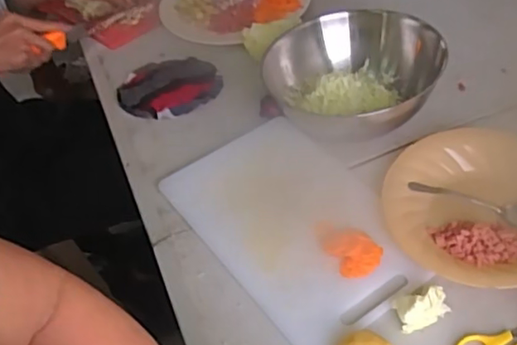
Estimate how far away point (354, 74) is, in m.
0.70
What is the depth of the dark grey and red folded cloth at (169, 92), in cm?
87.4
